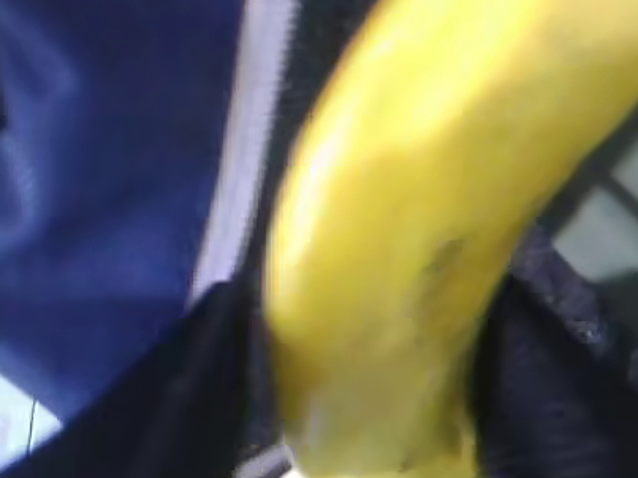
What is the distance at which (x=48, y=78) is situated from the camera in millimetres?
96

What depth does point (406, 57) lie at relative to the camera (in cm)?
8.0

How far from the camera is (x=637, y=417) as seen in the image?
8.0cm

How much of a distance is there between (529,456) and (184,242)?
0.054 metres

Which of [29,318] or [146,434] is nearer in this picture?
[146,434]

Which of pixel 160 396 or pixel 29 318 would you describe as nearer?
pixel 160 396

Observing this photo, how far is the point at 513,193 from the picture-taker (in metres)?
0.087

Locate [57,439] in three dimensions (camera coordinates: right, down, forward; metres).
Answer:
(-0.025, 0.019, 0.080)

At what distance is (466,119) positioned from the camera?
81 millimetres

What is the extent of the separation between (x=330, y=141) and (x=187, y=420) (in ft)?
0.112

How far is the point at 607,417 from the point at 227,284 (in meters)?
0.051

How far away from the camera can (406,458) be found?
0.110m

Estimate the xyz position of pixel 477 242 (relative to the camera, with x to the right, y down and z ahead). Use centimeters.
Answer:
(1.8, 0.0, 9.0)

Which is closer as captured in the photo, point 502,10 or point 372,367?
point 502,10

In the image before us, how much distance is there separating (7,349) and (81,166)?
31mm

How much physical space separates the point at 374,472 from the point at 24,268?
2.20 inches

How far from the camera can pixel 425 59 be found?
0.080 m

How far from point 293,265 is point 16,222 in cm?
4.0

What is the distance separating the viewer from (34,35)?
9.4cm

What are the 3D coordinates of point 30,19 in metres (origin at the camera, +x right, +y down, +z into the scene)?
(-0.034, -0.026, 0.094)

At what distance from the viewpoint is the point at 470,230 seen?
8.9cm
